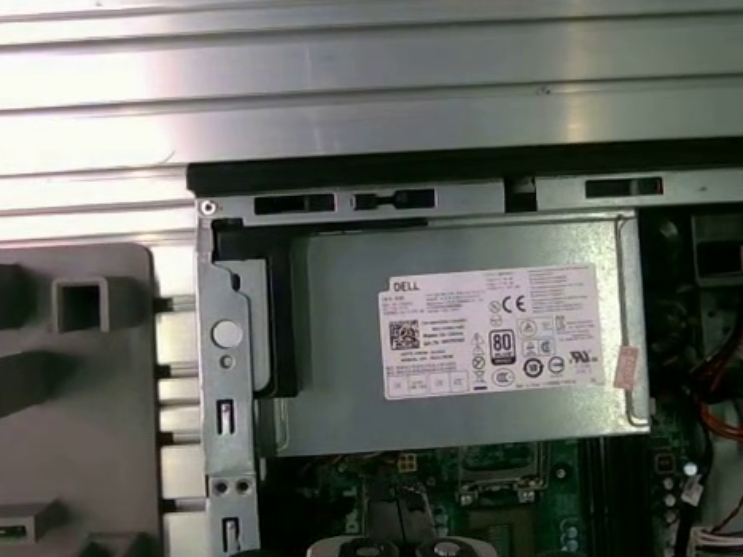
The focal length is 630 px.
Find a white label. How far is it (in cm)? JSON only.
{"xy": [482, 330], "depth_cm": 21.9}
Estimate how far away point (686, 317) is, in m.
0.358
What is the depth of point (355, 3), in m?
0.381
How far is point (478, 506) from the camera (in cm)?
35.4
